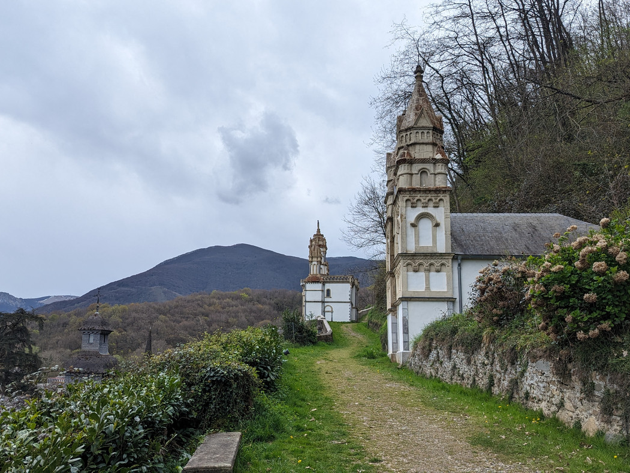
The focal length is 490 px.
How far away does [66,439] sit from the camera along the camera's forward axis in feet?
14.3

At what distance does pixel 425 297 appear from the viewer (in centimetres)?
1906

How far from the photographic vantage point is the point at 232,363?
357 inches

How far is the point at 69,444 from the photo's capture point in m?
4.35

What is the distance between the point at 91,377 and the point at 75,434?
129 inches

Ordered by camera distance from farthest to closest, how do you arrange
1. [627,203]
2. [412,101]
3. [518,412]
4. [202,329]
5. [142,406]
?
1. [202,329]
2. [412,101]
3. [627,203]
4. [518,412]
5. [142,406]

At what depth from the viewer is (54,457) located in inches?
159

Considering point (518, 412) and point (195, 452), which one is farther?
point (518, 412)

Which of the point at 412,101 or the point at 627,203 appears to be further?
the point at 412,101

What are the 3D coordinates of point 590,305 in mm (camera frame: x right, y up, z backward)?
(4185, -1043, -7536)

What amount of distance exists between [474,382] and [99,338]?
28213 mm

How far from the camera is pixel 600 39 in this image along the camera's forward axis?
26553mm

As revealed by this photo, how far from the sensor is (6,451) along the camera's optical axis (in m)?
3.92

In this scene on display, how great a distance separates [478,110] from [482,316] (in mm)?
24743

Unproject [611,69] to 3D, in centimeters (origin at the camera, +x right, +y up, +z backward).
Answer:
(1304, 734, -2183)

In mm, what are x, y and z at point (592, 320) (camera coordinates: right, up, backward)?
(4241, -1280, -7588)

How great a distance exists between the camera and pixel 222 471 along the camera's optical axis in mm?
5495

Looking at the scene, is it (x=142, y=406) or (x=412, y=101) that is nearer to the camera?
(x=142, y=406)

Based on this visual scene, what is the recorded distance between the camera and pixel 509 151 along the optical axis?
1112 inches

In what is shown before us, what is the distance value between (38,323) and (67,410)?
37058 millimetres

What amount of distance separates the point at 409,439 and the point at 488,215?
606 inches

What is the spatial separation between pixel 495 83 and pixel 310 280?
29.7 meters

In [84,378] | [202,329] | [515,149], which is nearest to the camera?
[84,378]
